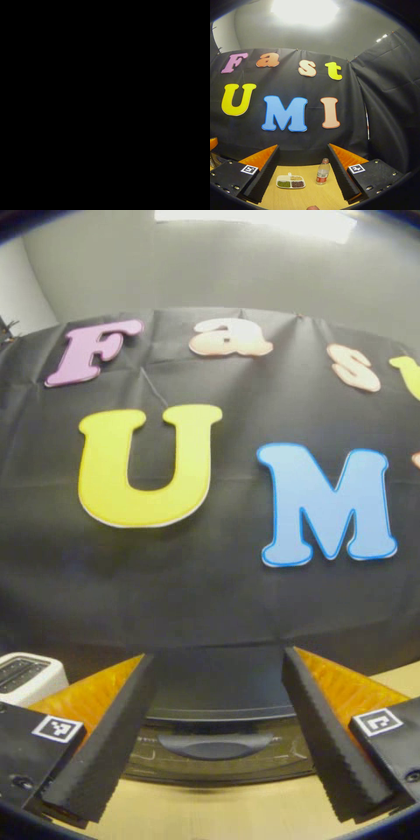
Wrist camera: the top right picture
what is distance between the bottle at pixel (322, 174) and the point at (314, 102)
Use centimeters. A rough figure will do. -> 56
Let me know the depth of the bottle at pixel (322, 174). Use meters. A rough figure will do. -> 0.32
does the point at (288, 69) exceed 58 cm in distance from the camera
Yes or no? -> Yes
